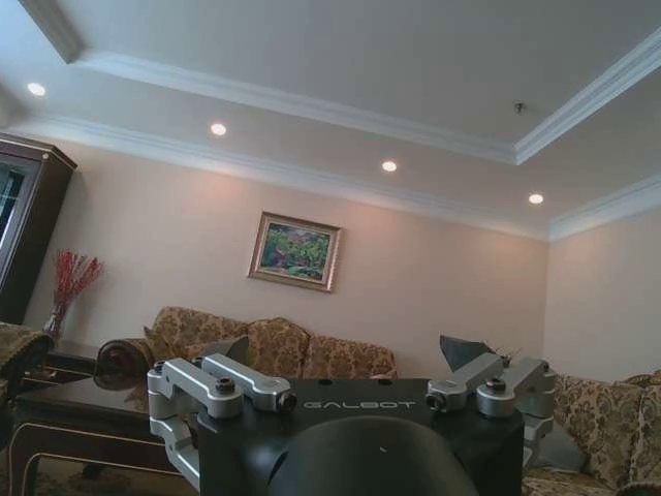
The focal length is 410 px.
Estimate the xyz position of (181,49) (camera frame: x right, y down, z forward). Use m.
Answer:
(-0.972, -1.370, 2.718)

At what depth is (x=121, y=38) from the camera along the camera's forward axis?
2717mm

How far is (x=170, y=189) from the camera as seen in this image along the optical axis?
381.0cm

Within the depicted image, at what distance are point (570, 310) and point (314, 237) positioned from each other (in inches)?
97.12

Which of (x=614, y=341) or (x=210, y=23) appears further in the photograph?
(x=614, y=341)

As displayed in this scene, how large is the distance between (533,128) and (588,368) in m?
2.041

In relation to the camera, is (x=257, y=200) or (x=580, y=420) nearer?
(x=580, y=420)

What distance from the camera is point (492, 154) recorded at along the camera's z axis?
317.8 centimetres

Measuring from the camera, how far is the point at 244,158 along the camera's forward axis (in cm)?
392.7

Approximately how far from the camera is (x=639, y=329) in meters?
2.948

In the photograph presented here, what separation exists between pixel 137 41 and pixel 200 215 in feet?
5.029

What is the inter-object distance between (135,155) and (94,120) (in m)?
0.476

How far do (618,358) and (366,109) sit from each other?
272.5 centimetres

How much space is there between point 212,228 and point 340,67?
1910 mm

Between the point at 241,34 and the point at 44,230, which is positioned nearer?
the point at 241,34

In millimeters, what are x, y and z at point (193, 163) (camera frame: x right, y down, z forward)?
(-1264, -842, 3892)

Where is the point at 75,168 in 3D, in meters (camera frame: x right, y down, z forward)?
(-2.312, -0.763, 3.726)

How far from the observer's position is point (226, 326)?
10.958ft

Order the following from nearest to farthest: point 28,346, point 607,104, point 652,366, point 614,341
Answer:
point 28,346, point 607,104, point 652,366, point 614,341

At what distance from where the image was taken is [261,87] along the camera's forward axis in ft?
9.862

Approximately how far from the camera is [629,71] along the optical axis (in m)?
2.169

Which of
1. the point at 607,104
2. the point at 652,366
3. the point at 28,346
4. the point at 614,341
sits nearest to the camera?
the point at 28,346

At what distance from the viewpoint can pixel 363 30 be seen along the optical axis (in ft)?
7.498
